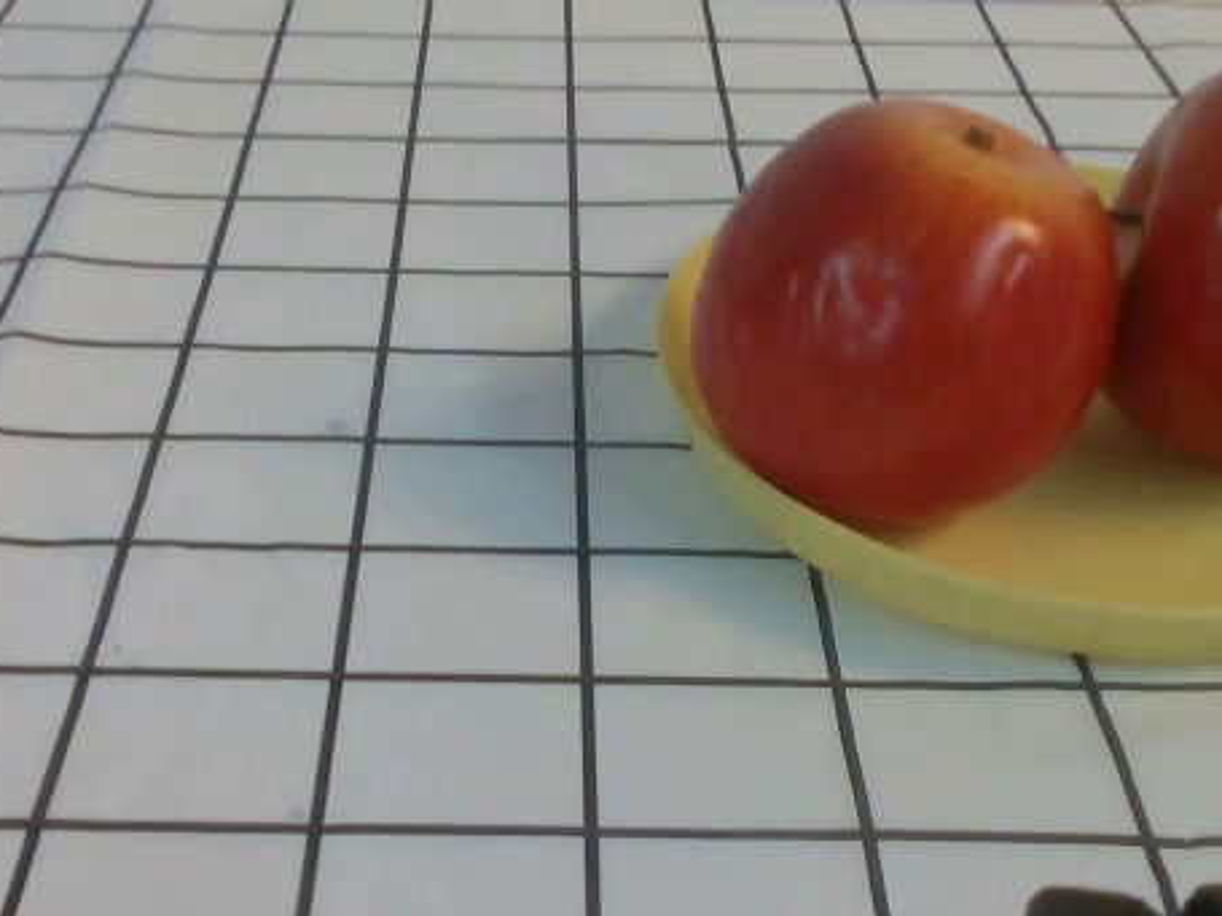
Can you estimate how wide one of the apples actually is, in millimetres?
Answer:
78 millimetres
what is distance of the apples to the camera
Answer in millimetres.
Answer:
294 millimetres
